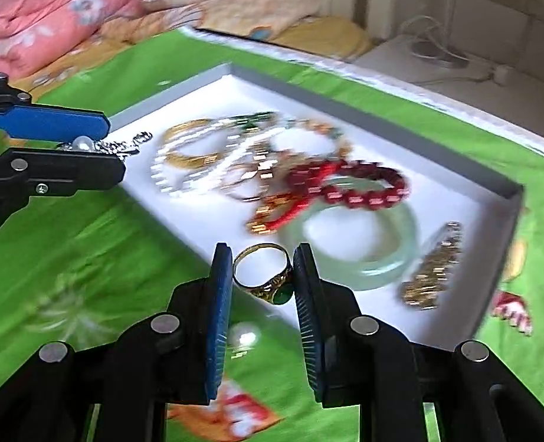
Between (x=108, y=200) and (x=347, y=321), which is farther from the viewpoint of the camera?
(x=108, y=200)

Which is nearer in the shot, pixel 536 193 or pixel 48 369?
pixel 48 369

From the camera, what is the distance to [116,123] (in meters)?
0.273

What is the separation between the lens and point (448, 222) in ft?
0.740

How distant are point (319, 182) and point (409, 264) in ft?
0.226

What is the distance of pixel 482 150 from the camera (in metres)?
0.282

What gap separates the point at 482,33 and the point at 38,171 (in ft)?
3.340

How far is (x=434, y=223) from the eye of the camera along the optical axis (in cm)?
22.6

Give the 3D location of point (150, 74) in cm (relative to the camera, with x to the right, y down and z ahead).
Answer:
(-14.5, -17.0, 38.8)

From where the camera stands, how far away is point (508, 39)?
71.1cm

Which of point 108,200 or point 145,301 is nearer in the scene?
point 145,301

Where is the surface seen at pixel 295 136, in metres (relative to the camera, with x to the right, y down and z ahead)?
(0.019, -0.069, 0.293)

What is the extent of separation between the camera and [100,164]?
5.59 inches

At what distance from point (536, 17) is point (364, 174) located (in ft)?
2.807

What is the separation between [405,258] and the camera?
0.615 feet

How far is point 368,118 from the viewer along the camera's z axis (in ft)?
0.880

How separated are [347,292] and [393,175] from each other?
14.8cm
